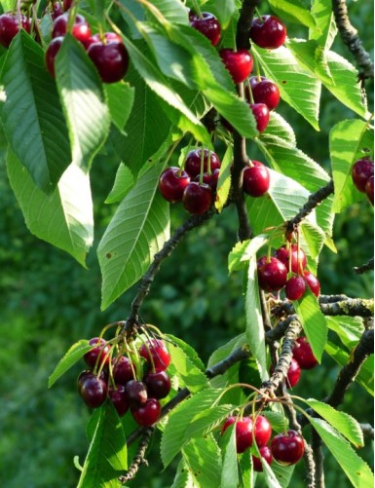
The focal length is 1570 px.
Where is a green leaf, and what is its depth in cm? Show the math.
Location: (133, 236)
Edges: (104, 308), (160, 165)
Size in the image = √((160 − 104)² + (308 − 165)²) = 154 px
Actual size ≈ 10.9 cm
Distance from the camera = focal length × actual size / size in the image = 1570 × 10.9 / 154 = 111.1 cm
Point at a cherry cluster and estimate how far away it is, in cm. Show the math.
Location: (127, 380)
Edges: (81, 373), (170, 387)
Size in the image = √((170 − 81)² + (387 − 373)²) = 90 px
Actual size ≈ 6.4 cm
Distance from the camera = focal length × actual size / size in the image = 1570 × 6.4 / 90 = 111.6 cm
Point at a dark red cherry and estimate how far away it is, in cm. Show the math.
Location: (109, 58)
Edges: (101, 41), (118, 80)
Size in the image = √((118 − 101)² + (80 − 41)²) = 43 px
Actual size ≈ 2.3 cm
Distance from the camera = focal length × actual size / size in the image = 1570 × 2.3 / 43 = 84.0 cm
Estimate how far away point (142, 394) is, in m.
1.08
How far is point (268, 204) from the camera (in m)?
1.09
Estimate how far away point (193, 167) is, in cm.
111.2
